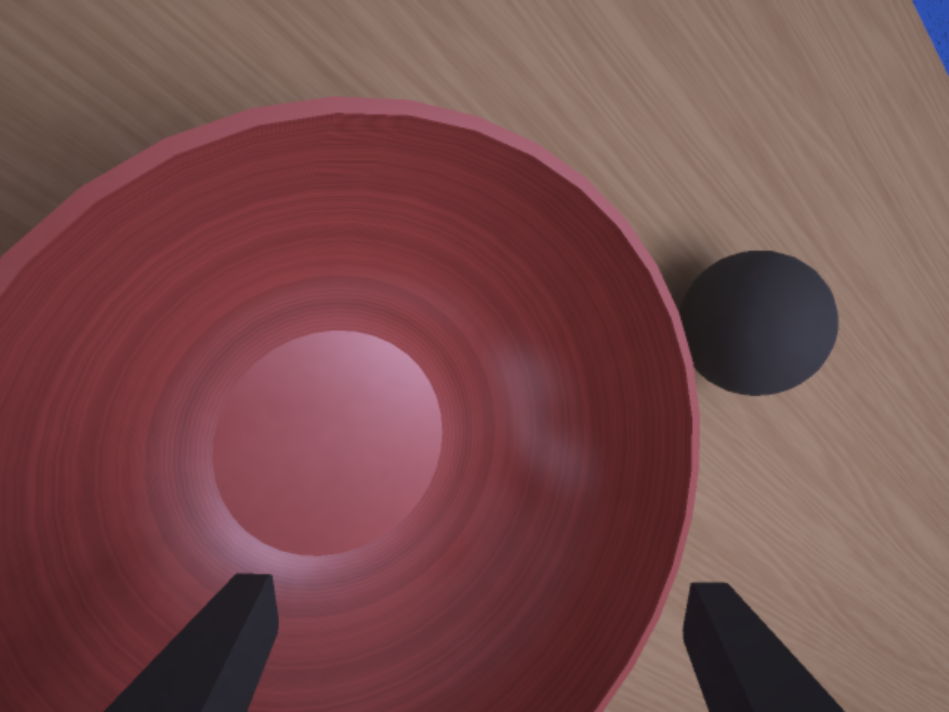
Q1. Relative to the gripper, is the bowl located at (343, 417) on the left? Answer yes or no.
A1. yes

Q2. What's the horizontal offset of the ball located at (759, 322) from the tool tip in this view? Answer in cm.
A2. right by 9.7 cm

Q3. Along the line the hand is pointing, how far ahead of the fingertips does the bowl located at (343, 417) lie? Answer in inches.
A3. 3.0 in

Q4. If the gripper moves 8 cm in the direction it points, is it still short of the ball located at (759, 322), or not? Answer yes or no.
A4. yes

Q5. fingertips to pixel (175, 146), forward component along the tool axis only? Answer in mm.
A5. 16 mm

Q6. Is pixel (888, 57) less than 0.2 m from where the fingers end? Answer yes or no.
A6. no

